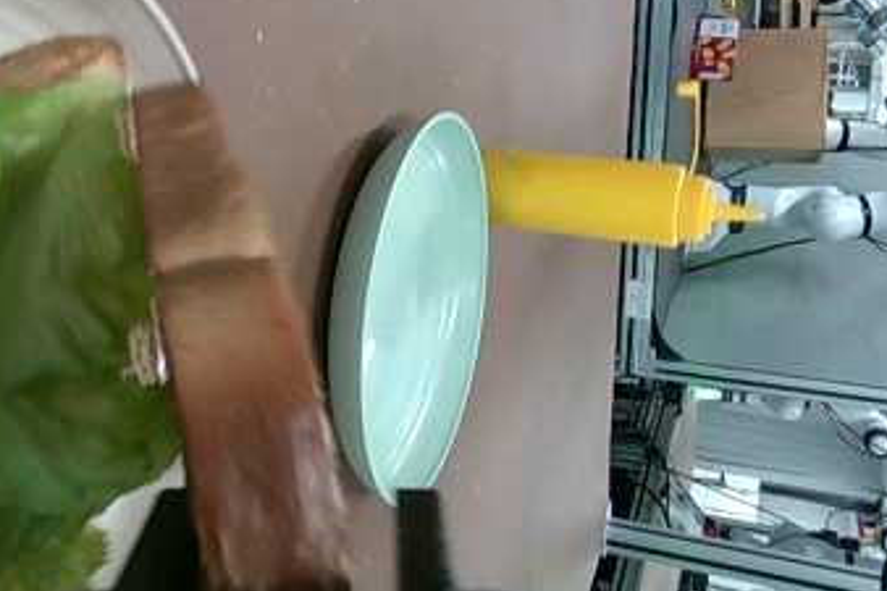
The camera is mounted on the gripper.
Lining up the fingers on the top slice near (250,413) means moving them 0.5 centimetres left and 3.0 centimetres up.
